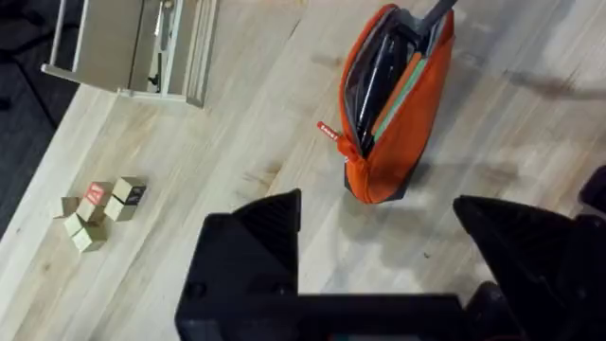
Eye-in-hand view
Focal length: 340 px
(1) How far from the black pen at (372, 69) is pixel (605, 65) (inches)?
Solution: 10.0 in
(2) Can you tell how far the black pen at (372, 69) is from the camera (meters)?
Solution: 0.425 m
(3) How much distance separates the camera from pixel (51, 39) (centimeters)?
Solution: 177.7 cm
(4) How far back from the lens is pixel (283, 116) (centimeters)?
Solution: 49.4 cm
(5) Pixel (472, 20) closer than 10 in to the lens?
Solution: Nope
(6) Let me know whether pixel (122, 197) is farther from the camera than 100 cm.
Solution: Nope
